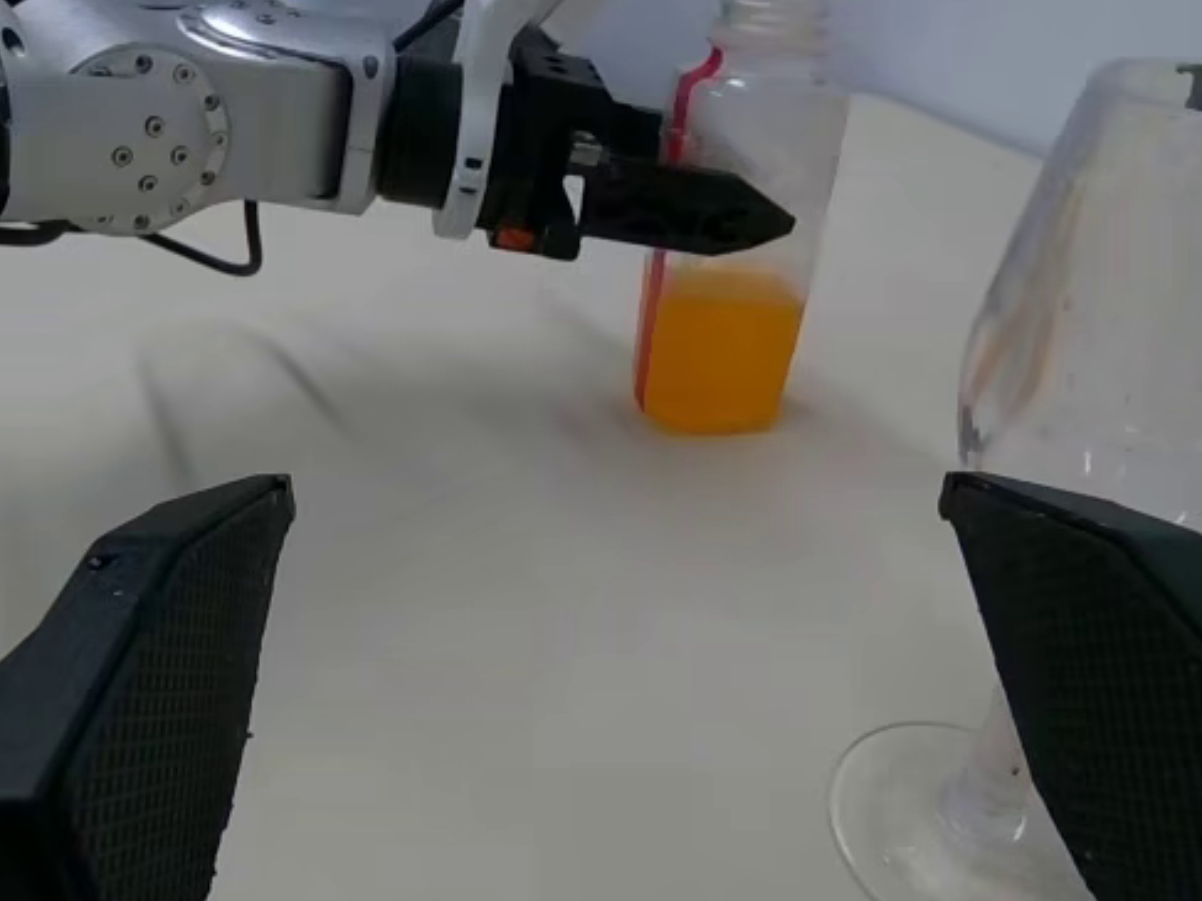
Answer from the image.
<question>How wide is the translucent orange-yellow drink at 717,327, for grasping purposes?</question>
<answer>5.8 cm.</answer>
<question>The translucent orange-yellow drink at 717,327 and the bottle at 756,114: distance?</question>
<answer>7.5 cm.</answer>
